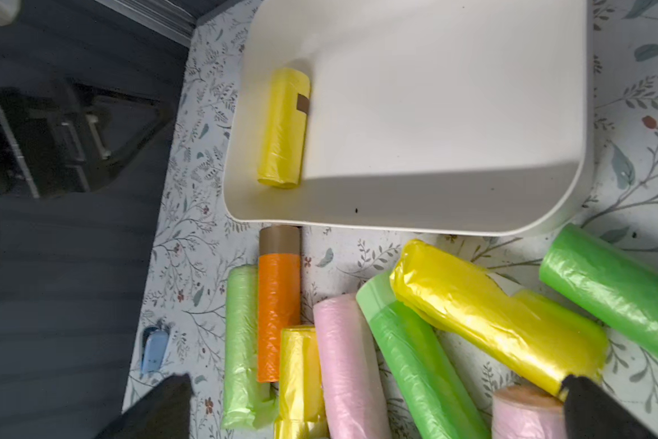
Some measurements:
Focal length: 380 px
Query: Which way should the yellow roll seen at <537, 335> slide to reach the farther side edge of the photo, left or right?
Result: left
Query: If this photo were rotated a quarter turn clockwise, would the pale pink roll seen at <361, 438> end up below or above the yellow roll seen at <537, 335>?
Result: above
